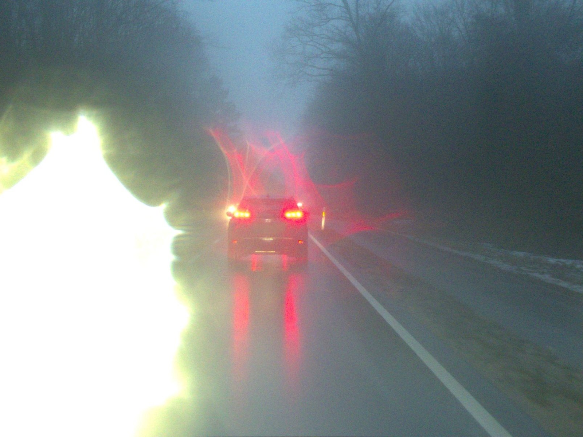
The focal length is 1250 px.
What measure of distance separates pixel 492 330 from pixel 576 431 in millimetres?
6638

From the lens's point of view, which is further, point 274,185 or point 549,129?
point 549,129

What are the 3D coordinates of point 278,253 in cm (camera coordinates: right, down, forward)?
(-26, 73, 2614)

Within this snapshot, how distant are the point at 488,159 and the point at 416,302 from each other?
42.0 m

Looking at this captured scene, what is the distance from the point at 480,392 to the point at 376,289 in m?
10.9

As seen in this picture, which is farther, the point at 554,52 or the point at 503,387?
the point at 554,52

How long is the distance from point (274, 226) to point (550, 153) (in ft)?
66.9

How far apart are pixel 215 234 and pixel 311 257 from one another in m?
2.04

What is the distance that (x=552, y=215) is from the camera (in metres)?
39.1

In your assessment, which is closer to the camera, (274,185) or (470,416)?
(470,416)

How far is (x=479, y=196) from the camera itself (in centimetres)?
5984

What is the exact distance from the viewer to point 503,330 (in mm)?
15309

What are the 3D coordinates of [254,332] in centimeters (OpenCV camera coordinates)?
(-78, 236, 2606)

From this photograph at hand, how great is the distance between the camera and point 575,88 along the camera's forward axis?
1736 inches

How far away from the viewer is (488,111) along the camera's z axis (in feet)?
200

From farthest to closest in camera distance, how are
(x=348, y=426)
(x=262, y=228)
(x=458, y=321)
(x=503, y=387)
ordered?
1. (x=262, y=228)
2. (x=458, y=321)
3. (x=503, y=387)
4. (x=348, y=426)

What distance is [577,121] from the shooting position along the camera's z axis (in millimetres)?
44731

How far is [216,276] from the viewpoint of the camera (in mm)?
25953

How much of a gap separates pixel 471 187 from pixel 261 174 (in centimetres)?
3539

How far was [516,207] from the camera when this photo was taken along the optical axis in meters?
45.7

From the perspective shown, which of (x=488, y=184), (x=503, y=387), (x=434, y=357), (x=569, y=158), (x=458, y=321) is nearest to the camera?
(x=503, y=387)

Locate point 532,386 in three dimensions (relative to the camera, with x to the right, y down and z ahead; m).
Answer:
(2.03, 1.41, 10.56)

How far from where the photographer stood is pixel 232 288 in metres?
26.0
